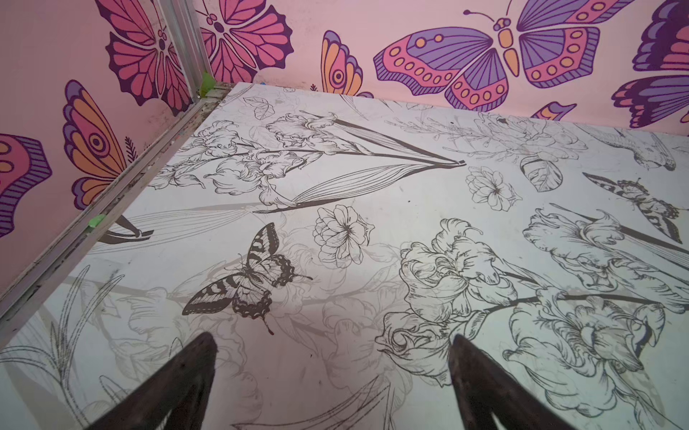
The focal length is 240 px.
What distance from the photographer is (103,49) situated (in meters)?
0.27

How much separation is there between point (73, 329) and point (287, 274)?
14.0 centimetres

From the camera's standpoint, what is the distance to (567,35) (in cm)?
32.2

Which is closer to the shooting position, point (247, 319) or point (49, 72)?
point (247, 319)

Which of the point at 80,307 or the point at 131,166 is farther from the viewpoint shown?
the point at 131,166

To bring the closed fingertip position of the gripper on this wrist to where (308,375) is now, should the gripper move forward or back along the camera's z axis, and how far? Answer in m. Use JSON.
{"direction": "forward", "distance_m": 0.053}

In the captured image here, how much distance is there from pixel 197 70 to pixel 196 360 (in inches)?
17.28

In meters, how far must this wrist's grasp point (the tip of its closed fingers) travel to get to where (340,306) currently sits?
0.08

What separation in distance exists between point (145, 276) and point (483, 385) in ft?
0.71

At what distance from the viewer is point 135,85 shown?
30.7 cm

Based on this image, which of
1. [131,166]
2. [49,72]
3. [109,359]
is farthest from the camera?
[131,166]

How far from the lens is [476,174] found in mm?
276

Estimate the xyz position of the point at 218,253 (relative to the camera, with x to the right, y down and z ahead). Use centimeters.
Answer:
(-9.4, 3.2, 19.7)

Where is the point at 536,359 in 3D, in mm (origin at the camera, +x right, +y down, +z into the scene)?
(135, 92, 160)

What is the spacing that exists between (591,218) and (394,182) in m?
0.20

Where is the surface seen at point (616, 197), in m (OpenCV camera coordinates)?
(0.309, -0.014, 0.263)

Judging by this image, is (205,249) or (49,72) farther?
(49,72)

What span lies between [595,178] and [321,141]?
0.32m

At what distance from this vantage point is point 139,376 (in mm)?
144

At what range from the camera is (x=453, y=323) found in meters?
0.17

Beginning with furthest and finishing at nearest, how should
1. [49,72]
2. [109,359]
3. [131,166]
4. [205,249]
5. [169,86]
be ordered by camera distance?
[169,86], [131,166], [49,72], [205,249], [109,359]

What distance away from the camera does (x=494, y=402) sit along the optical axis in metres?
0.07

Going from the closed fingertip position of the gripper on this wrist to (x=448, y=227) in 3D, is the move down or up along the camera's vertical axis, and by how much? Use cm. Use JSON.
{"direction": "up", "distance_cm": 3.6}

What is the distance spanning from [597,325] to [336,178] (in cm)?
23.4

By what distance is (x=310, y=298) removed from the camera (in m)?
0.18

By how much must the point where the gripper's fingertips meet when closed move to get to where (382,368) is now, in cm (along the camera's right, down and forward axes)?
(3.1, 4.3, 5.7)

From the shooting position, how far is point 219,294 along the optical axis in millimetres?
176
